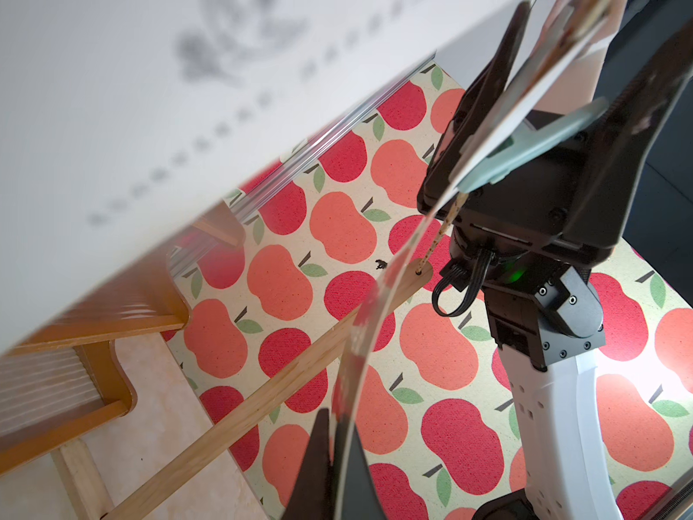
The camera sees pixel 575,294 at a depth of 0.224 m.
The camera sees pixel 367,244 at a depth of 0.723 m.
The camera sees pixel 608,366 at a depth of 0.650 m.
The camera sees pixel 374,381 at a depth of 0.670 m.
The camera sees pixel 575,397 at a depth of 0.241 m.
